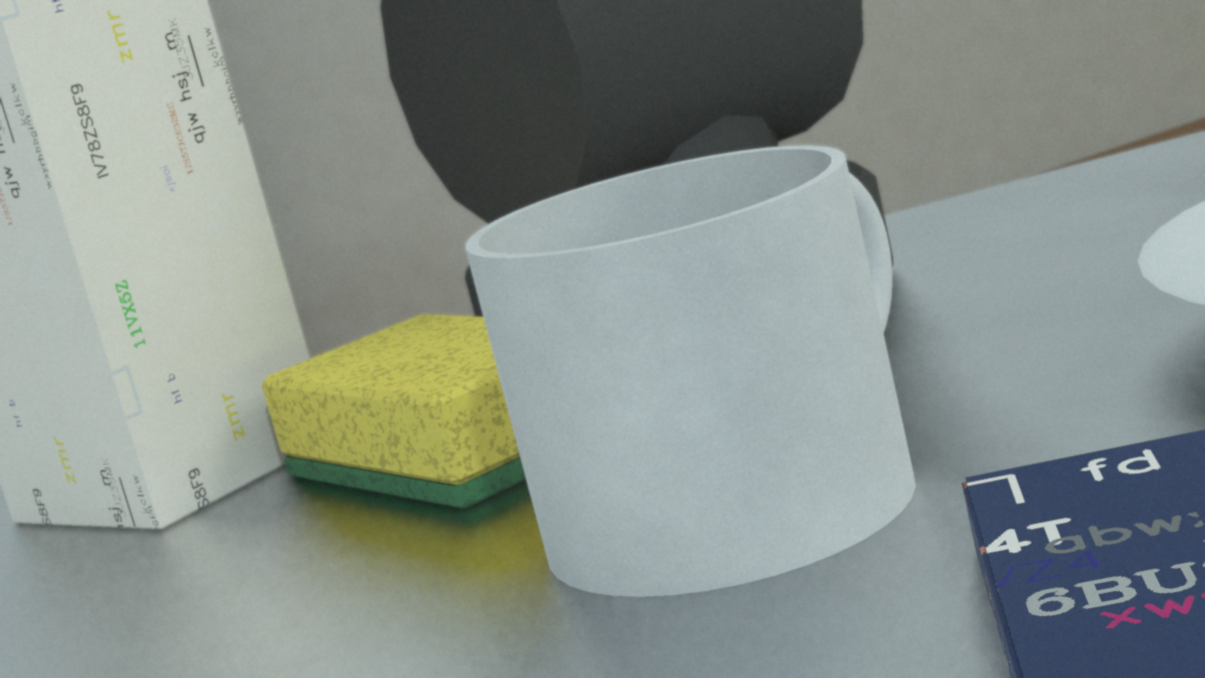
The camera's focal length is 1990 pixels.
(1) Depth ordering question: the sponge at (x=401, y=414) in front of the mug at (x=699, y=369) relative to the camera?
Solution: no
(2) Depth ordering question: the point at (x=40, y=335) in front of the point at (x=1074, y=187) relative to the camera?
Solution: yes
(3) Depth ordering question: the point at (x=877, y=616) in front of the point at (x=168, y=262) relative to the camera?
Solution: yes
